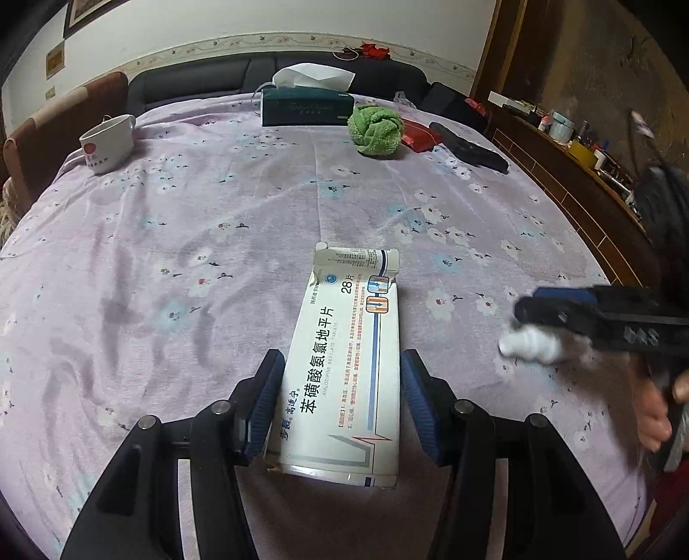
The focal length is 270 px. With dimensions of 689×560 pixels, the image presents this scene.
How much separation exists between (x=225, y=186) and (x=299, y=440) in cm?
22.3

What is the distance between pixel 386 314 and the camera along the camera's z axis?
129mm

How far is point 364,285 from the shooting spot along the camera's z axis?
143 millimetres

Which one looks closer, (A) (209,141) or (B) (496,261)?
(B) (496,261)

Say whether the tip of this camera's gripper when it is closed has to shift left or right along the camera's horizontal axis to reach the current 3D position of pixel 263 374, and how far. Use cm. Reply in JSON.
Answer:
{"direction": "left", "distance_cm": 3.0}

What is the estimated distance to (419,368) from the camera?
9.8 cm

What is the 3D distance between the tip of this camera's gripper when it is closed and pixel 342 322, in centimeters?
1.9

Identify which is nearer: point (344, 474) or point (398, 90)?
point (344, 474)

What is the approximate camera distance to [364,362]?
109mm

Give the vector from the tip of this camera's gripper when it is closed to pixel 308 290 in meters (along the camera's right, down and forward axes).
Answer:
(-0.018, -0.033, 0.011)

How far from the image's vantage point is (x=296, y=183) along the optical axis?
235 mm

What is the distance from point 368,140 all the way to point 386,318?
0.249m

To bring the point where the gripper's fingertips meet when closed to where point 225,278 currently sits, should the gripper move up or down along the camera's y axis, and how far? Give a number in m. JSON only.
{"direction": "up", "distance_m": 0.040}

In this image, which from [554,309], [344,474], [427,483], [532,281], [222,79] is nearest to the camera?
[344,474]

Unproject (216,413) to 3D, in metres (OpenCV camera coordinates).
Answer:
(-0.040, 0.040, 0.070)

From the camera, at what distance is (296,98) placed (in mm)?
313

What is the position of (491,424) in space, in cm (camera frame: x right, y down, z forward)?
(4.4, 4.1, 6.2)

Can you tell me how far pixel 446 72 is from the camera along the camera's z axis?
114.3 cm

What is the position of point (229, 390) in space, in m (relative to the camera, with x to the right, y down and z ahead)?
(-0.055, 0.050, 0.114)

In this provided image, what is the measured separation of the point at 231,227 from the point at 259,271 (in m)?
0.052

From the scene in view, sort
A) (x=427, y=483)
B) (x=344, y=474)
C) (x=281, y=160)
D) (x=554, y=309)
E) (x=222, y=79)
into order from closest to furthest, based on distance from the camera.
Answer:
(x=344, y=474)
(x=427, y=483)
(x=554, y=309)
(x=281, y=160)
(x=222, y=79)

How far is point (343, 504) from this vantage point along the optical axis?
88 mm

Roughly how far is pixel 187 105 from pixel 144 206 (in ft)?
1.268

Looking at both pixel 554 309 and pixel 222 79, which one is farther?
pixel 222 79

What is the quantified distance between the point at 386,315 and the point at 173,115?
0.479m

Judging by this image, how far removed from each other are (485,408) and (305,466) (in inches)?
4.24

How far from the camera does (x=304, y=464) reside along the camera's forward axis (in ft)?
0.250
